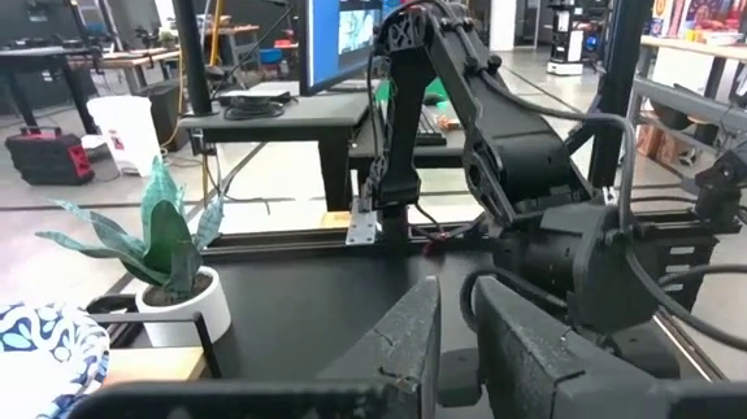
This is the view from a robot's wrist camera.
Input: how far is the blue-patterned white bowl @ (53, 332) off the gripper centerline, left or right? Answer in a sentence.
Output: Measured sideways from the fingers, the position of the blue-patterned white bowl @ (53, 332) is 26.5 centimeters to the left.
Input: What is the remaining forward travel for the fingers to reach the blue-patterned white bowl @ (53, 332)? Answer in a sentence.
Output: Projected onto the approach axis, the distance from the fingertips to the blue-patterned white bowl @ (53, 332) comes to 14.8 centimeters.
